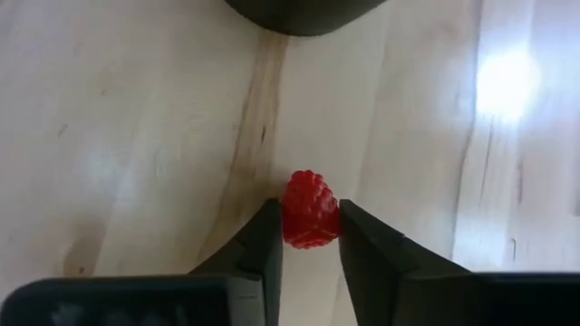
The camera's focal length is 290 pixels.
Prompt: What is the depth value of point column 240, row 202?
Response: Looking through the camera, point column 240, row 202 is about 4.5 inches away.

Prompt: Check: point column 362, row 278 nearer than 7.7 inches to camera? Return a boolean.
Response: True

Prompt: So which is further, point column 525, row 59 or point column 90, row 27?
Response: Out of point column 525, row 59 and point column 90, row 27, the one further from the camera is point column 525, row 59.

